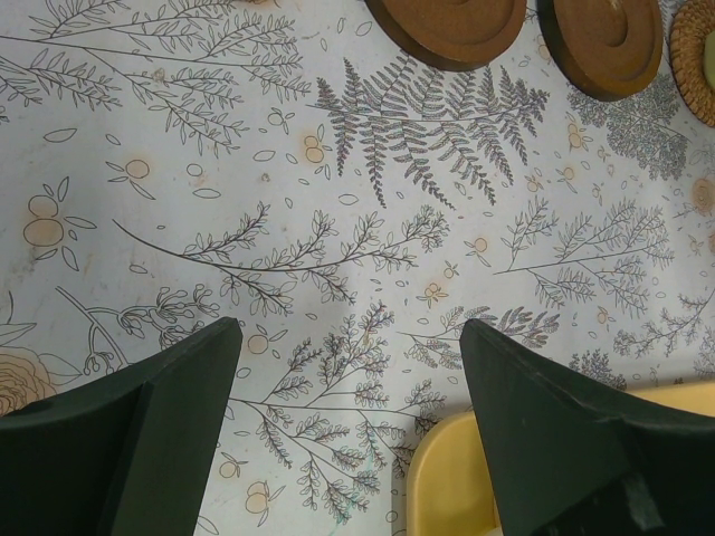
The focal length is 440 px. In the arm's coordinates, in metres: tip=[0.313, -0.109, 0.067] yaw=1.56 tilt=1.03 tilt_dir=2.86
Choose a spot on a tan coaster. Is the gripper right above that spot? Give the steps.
Tan coaster: pixel (694, 22)
Where the gripper would land: (300, 324)
Gap right in the image ≈ 0.316 m
Gap up in the image ≈ 0.238 m
Image right, in the arm's axes = (cos(yaw), sin(yaw)) = (cos(1.56), sin(1.56)) = (0.011, 1.000)
Image up, in the arm's axes = (-sin(yaw), cos(yaw)) = (-1.000, 0.011)
Move = gap right × image right + gap up × image up = 0.316 × (0.011, 1.000) + 0.238 × (-1.000, 0.011) = (-0.235, 0.319) m
Target = tip + move = (0.313, -0.109) + (-0.235, 0.319) = (0.078, 0.210) m
Distance to move = √((-0.235)² + 0.319²) = 0.396 m
Lined up (within 0.02 m)? 0.396 ≥ 0.02, so no
